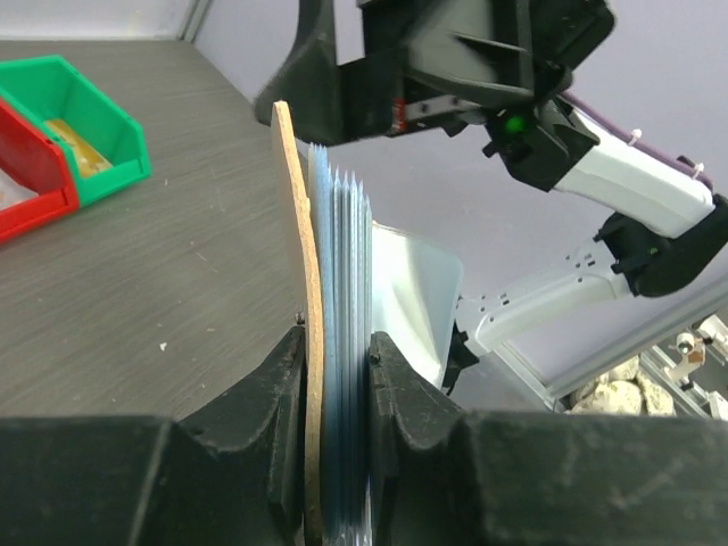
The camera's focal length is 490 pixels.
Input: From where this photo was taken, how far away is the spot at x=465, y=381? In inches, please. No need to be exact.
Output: 32
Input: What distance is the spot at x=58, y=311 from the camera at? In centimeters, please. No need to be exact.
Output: 49
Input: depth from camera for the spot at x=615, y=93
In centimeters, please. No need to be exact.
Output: 73
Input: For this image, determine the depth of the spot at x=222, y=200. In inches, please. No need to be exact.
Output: 29
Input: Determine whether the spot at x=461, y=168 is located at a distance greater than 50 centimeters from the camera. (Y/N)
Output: Y
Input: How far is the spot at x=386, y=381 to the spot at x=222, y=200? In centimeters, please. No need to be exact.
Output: 69
